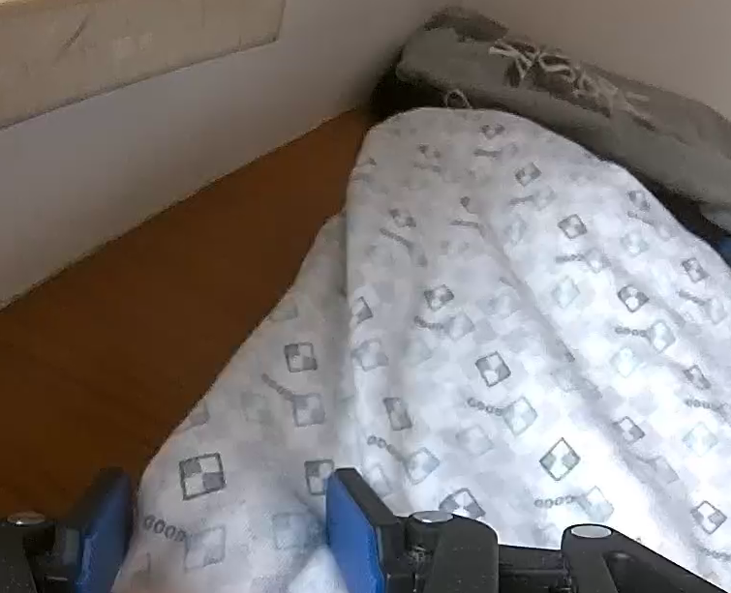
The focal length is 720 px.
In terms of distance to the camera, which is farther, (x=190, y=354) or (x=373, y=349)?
(x=190, y=354)

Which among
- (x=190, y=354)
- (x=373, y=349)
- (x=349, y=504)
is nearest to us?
(x=349, y=504)

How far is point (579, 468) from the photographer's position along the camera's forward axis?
176mm

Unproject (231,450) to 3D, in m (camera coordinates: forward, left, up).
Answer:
(0.163, 0.030, -0.035)

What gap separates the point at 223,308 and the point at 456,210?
0.301 feet

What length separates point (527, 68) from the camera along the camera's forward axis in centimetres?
55.2

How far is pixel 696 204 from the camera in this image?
476mm

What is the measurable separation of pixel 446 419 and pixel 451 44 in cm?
42.9

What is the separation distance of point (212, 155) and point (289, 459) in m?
0.20

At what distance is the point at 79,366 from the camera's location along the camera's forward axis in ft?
0.72

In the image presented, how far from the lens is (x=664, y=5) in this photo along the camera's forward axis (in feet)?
2.24

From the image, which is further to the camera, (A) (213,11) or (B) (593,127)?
(B) (593,127)

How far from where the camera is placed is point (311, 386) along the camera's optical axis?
186mm

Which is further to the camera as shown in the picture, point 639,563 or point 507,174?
point 507,174

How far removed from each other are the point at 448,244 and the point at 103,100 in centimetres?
12.7

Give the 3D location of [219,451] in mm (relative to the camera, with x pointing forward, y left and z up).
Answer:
(162, 33, -35)

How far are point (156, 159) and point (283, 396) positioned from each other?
14.6cm

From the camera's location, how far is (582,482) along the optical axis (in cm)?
17.3

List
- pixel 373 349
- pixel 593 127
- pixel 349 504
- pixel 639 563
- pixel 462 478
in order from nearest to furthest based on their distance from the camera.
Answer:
pixel 639 563 → pixel 349 504 → pixel 462 478 → pixel 373 349 → pixel 593 127

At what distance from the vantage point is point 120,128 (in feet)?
0.82

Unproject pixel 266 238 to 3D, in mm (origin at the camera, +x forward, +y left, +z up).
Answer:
(315, 43, 25)

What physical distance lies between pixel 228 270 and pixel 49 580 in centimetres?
20.5

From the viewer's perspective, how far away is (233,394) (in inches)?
7.01
